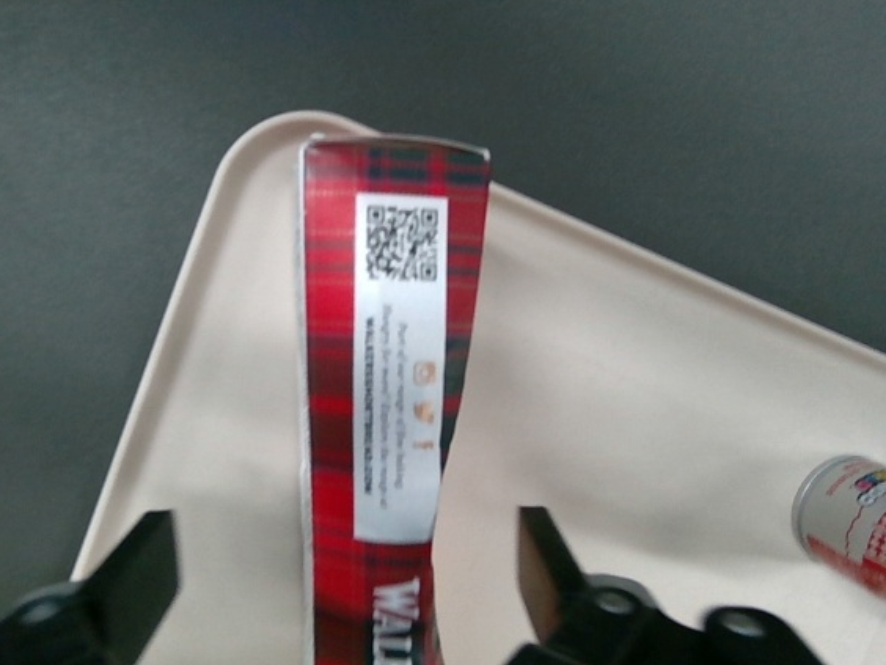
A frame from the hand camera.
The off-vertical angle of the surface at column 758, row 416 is 89 deg.
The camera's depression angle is 73 deg.
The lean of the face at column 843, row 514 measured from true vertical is 3 deg.
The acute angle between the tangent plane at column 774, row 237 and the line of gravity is 90 deg.
